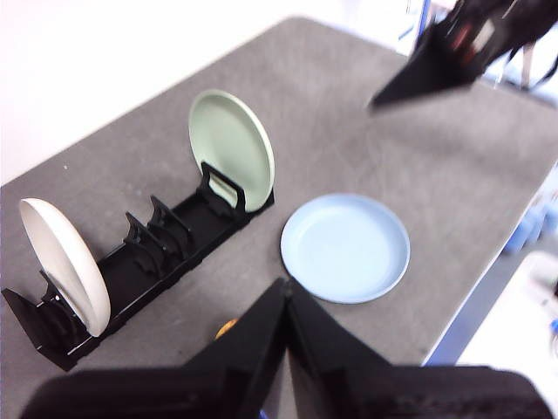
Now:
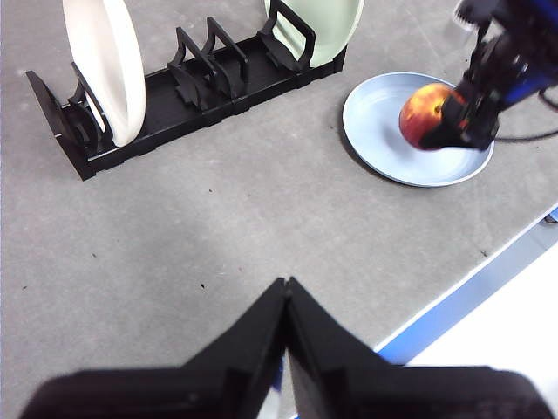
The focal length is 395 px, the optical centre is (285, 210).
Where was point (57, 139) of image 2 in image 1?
[37, 349]
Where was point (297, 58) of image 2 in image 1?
[234, 206]
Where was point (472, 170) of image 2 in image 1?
[398, 273]
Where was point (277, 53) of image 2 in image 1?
[216, 205]
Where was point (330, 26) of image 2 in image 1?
[255, 177]
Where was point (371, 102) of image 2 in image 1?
[304, 228]
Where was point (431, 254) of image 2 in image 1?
hidden
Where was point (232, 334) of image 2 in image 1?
on the gripper
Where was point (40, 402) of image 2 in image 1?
on the gripper
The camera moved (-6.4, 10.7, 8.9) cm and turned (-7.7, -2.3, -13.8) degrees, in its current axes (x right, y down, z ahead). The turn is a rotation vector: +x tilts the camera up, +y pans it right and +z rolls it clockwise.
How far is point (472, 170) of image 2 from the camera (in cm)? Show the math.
Same point in image 1: (398, 273)
Lens distortion: small
Without the rotation = (398, 273) rotated by (7.7, 2.3, 13.8) degrees = (401, 247)
Disparity in y = 247 - 170 = 77 px
Pixels from centre = 247 - 210 = 37 px
Depth = (focal length × move down - pixels from centre × move ahead) / disparity = (395 × 10.7 - 37 × 8.9) / 77 = (4226.5 - 329.3) / 77 = 3897.2 / 77 = 50.6 cm
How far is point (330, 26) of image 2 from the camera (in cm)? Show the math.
Same point in image 1: (255, 177)
Lens distortion: small
Without the rotation = (255, 177) rotated by (7.7, 2.3, 13.8) degrees = (286, 119)
Disparity in y = 119 - 26 = 93 px
Pixels from centre = 119 - 210 = -91 px
Depth = (focal length × move down - pixels from centre × move ahead) / disparity = (395 × 10.7 - (-91) × 8.9) / 93 = (4226.5 - (-809.9)) / 93 = 5036.4 / 93 = 54.2 cm
